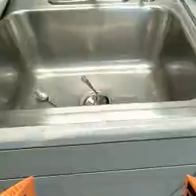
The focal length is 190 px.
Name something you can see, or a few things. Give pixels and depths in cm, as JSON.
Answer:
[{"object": "sink", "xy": [101, 35], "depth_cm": 71.5}]

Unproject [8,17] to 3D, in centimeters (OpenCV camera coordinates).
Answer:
(-26.6, -23.1, 63.8)

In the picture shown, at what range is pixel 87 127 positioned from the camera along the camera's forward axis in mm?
354

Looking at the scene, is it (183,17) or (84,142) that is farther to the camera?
(183,17)

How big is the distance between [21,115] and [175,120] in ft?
0.973

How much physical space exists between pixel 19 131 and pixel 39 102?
332 mm

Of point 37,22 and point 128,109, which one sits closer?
point 128,109

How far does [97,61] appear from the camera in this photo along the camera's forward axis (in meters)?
0.771

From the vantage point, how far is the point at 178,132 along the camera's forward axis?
353mm

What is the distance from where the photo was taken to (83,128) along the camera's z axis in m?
0.353

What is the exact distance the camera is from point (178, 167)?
1.626 ft

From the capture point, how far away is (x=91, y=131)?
0.350 meters

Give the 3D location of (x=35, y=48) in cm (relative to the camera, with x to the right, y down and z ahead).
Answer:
(-21.8, -16.4, 72.5)

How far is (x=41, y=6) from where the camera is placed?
0.673 meters

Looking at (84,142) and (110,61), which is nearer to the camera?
(84,142)

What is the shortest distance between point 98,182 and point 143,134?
0.287m

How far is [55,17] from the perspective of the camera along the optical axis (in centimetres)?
67.5

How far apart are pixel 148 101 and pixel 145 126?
32.8cm
